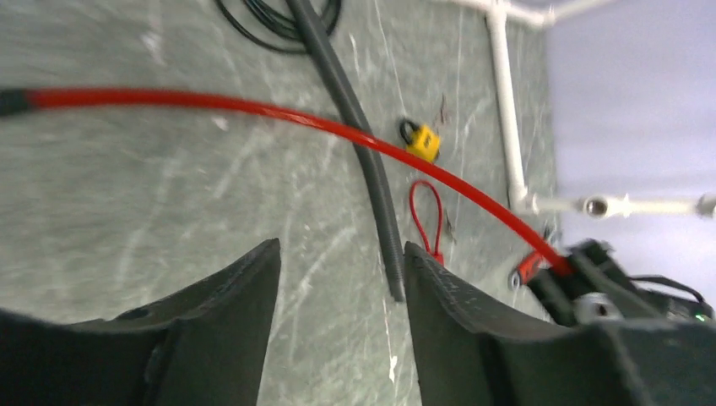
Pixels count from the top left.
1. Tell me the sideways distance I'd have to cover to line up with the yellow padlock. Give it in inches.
3.5 to the right
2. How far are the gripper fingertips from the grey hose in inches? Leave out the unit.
12.0
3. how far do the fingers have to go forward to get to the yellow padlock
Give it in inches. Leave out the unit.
11.6
